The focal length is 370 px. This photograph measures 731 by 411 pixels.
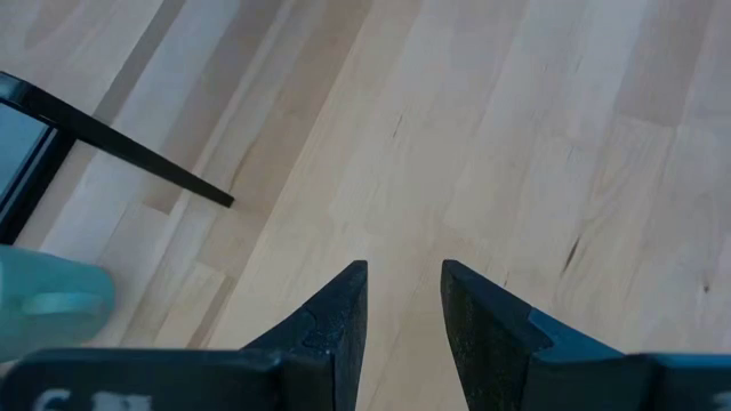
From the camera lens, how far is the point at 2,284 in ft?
0.777

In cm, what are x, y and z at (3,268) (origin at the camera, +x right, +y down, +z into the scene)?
(-24.2, 4.0, 24.3)

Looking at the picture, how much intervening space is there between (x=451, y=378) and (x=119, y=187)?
13.69 inches

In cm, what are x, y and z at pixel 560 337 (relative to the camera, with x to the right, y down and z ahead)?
(3.3, 2.2, 6.2)

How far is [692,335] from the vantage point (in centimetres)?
25.4

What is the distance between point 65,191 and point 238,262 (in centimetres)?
20.6

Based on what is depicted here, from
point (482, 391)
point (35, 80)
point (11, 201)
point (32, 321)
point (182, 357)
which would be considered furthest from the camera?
point (11, 201)

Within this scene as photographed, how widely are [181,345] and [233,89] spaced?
0.791 ft

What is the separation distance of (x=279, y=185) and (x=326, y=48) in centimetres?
14.4

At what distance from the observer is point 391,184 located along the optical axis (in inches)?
12.40

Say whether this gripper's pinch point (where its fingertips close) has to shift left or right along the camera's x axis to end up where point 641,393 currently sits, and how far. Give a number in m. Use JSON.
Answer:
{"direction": "right", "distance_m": 0.018}

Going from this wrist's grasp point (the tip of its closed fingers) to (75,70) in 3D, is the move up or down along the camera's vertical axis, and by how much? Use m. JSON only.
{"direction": "up", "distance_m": 0.097}

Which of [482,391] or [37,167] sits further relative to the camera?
[37,167]

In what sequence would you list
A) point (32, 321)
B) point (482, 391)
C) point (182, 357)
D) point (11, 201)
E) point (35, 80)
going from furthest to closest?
point (11, 201)
point (32, 321)
point (35, 80)
point (482, 391)
point (182, 357)

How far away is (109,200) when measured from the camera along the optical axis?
1.164ft

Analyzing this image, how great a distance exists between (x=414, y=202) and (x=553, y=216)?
0.109 meters

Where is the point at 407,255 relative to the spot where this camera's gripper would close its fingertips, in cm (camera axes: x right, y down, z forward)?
(2.1, 1.8, 18.8)

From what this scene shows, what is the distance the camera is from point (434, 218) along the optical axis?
30.2cm

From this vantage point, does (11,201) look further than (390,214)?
Yes

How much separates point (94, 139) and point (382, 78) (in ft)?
0.760

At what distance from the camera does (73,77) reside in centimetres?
20.5

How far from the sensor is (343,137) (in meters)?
0.333

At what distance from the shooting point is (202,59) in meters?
0.380

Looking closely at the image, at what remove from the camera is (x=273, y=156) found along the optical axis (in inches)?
13.35

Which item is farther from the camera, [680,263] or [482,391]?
[680,263]

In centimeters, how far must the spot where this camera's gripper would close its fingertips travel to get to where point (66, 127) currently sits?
18.8

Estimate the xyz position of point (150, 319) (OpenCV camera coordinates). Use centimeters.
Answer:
(-18.9, 9.6, 31.8)
